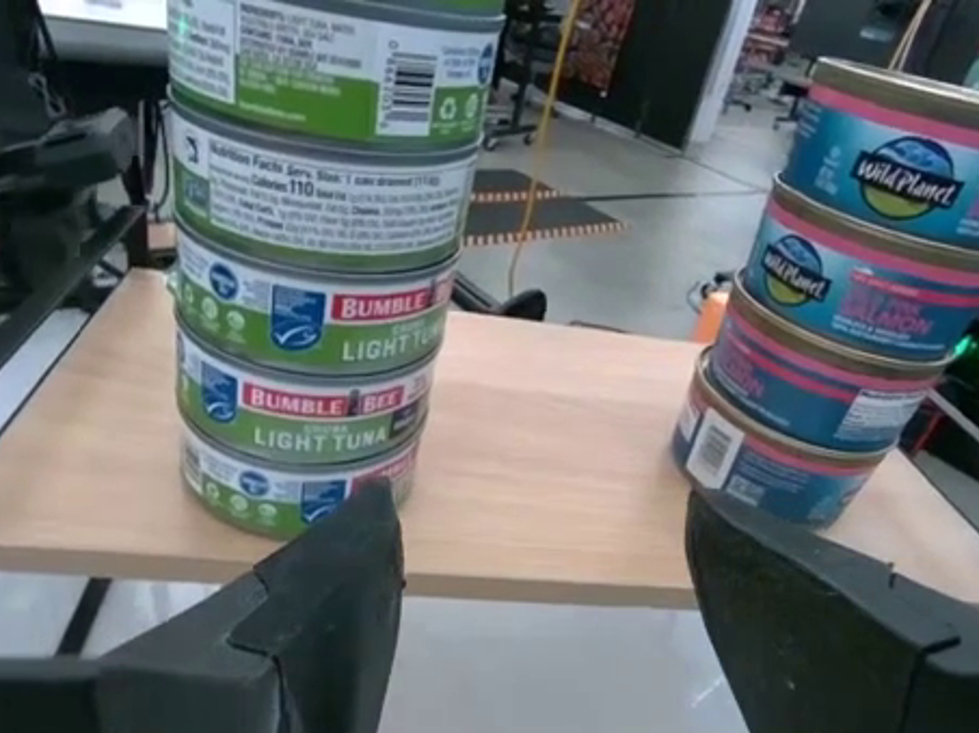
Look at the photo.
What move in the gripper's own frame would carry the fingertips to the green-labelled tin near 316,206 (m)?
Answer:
left by 0.05 / up by 0.04 / forward by 0.07
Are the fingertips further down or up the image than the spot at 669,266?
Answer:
Down.
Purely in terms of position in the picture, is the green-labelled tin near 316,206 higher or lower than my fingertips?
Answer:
Higher.
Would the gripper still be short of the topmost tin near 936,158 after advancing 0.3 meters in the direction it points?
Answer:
No.
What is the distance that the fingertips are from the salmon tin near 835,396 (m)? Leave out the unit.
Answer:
0.19
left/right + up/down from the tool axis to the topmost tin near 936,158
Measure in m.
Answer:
right by 0.12 / up by 0.05
